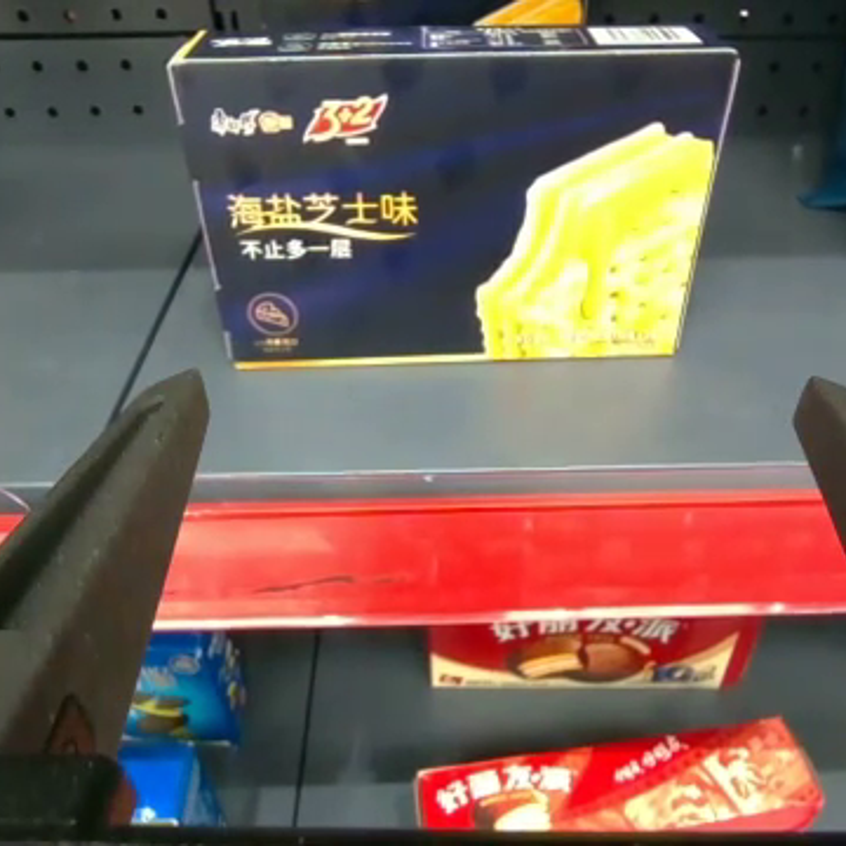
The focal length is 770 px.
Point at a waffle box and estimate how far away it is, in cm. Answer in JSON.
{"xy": [452, 175], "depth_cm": 30.2}
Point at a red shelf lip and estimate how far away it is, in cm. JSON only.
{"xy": [677, 553], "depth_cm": 28.4}
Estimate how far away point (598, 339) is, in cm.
34.2
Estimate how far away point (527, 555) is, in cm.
29.3
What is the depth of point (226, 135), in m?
0.29
